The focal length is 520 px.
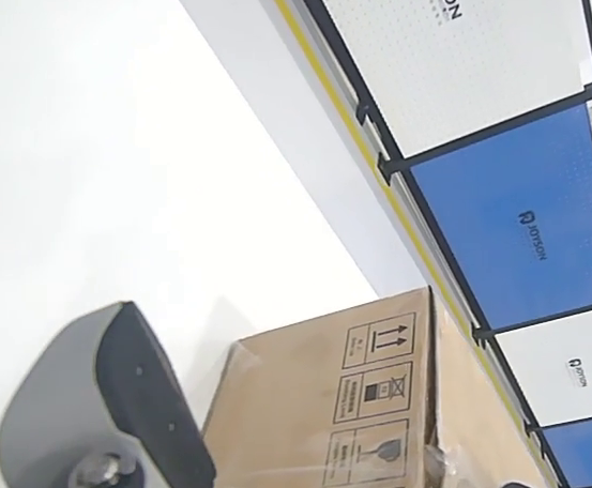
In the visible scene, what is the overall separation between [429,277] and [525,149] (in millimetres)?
864

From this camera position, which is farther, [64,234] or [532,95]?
[532,95]

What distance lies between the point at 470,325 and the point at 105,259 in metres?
3.240

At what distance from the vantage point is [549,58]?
2216mm

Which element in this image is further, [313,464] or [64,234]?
[64,234]

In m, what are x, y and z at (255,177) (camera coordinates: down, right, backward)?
(-0.062, -0.036, -0.505)

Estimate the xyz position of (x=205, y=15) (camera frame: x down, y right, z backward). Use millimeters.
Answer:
(-704, -275, -1764)

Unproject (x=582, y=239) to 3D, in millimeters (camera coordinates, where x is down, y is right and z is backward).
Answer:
(-51, 1640, -2743)

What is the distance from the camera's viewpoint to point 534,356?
343.0 centimetres

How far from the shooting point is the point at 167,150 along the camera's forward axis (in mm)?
415

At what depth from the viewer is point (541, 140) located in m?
2.456

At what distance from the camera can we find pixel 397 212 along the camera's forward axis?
108.45 inches

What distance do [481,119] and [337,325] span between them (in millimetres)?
2387

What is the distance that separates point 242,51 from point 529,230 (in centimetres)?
183.2

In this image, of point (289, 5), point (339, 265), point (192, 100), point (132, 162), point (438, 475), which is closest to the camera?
point (438, 475)

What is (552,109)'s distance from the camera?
2346 millimetres

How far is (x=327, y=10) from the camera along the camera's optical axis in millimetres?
2337

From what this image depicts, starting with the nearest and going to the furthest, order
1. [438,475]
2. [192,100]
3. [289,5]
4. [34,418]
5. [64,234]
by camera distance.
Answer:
1. [34,418]
2. [438,475]
3. [64,234]
4. [192,100]
5. [289,5]

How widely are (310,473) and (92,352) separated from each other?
20.7 centimetres

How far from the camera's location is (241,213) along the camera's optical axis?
0.466 metres

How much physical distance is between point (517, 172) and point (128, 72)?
2.537 m

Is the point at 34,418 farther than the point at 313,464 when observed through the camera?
No

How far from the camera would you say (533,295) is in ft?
10.128
